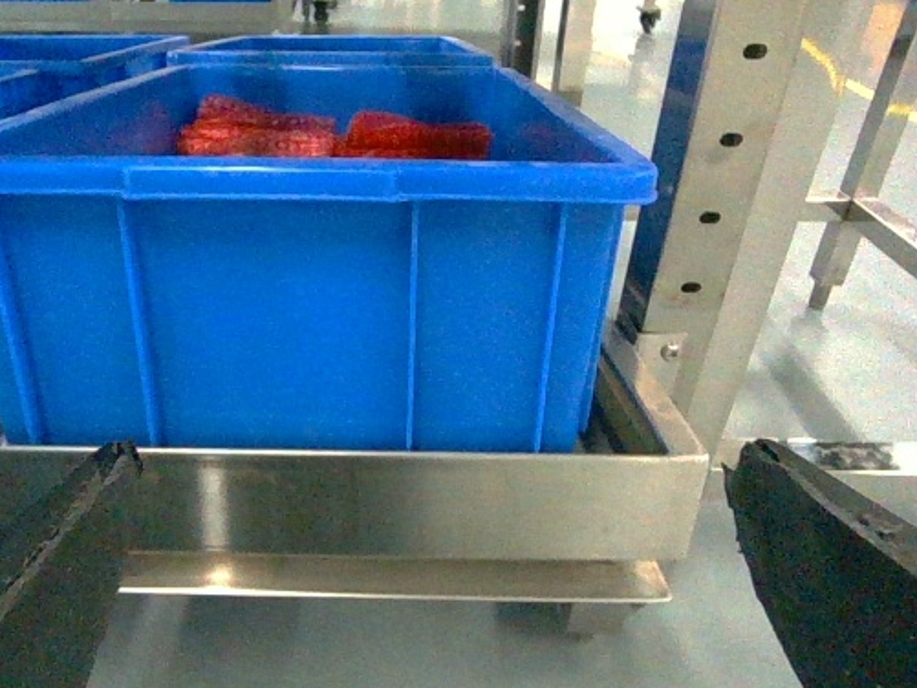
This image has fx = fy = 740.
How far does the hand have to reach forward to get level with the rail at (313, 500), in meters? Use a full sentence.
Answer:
Looking down the gripper's axis, the fingertips are behind the rail at (313, 500) by 0.200 m.
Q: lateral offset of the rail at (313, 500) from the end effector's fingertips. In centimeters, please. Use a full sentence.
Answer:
The lateral shift required before the jaws line up with the rail at (313, 500) is 3.8 cm left.
